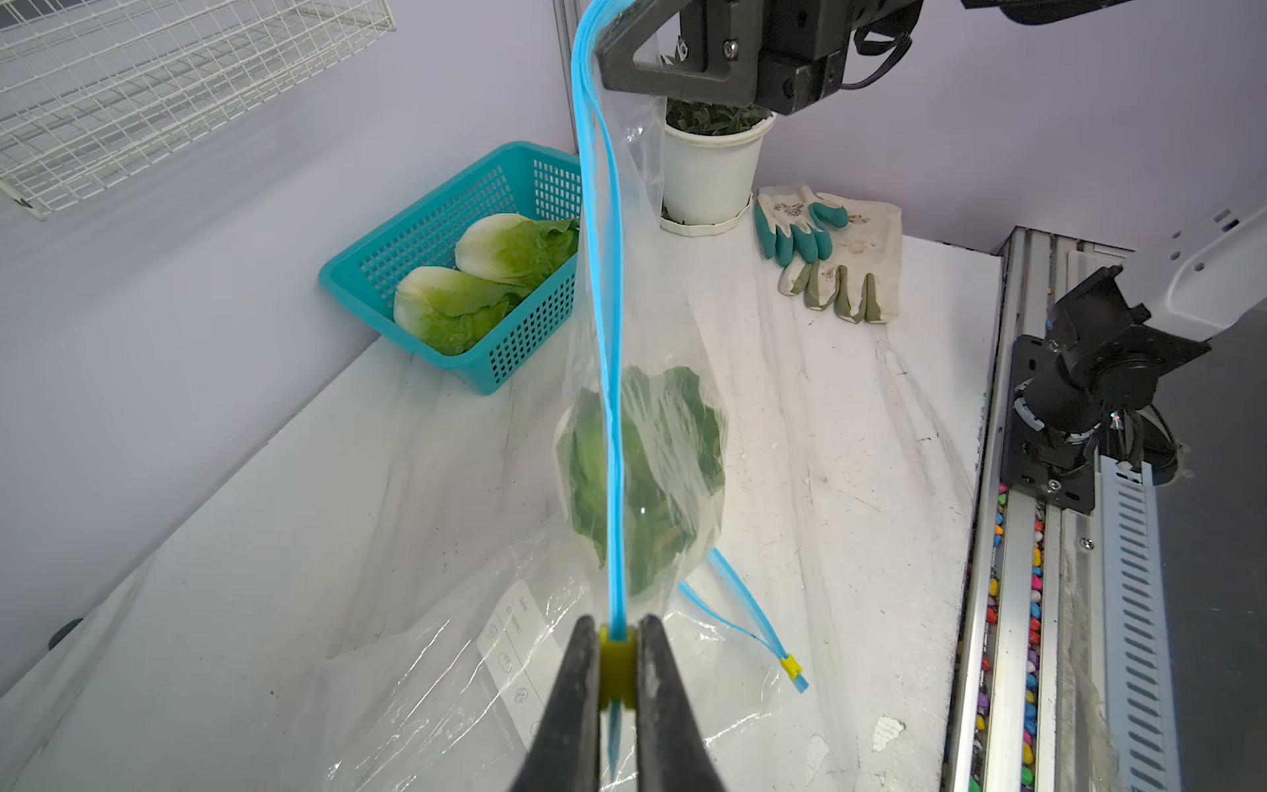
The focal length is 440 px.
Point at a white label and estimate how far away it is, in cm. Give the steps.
Location: (517, 645)
Endpoints: (493, 678), (557, 645)
Size in the image = sqrt((557 - 493)^2 + (678 - 645)^2) = 72 px
Physical size ≈ 5.8 cm
Distance = focal length * physical size / size in the image = 440 * 5.8 / 72 = 35.4 cm
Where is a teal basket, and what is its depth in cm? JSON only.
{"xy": [525, 179], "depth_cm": 69.5}
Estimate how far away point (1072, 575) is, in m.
0.385
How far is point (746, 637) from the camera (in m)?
0.375
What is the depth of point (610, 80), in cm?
20.0
